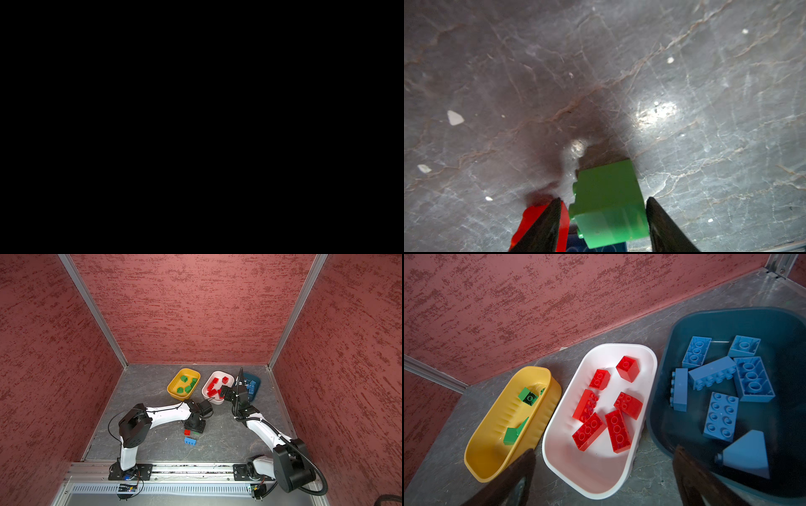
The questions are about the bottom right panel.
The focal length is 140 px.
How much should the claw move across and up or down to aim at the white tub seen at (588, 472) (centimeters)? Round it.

In the plane normal to the approach direction, the tool must move to align with the white tub seen at (588, 472) by 2cm to the left and 16cm down.

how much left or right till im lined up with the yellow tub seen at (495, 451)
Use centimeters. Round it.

Measured left/right from the fingertips, the yellow tub seen at (495, 451) sits 28cm to the left.

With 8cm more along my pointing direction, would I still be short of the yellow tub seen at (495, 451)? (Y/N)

Y

